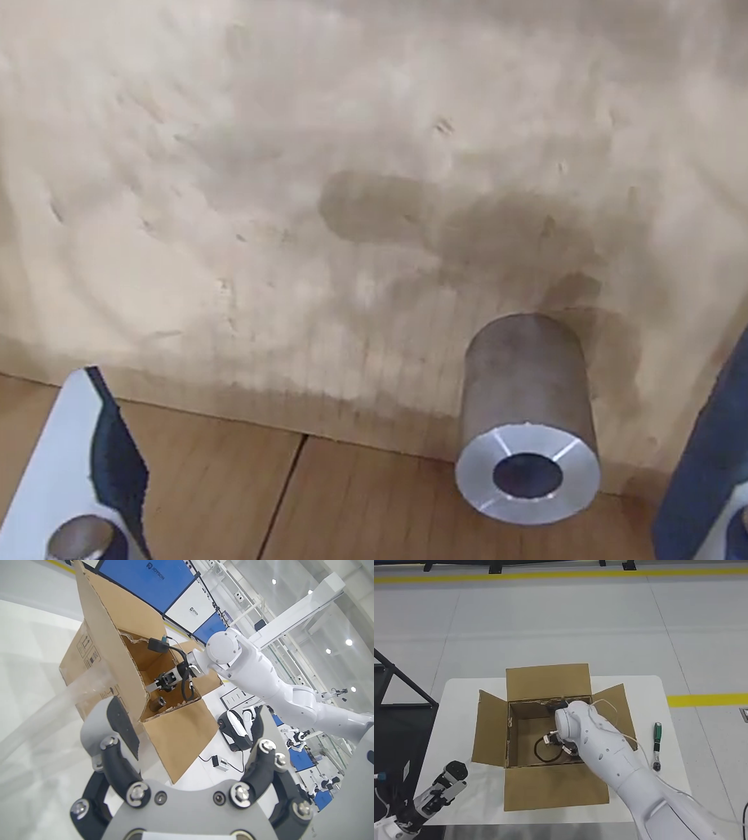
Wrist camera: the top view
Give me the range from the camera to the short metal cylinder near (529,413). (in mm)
169 millimetres.
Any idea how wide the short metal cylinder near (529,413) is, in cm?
3.7 centimetres.
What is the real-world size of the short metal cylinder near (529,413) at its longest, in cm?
6.3 centimetres.
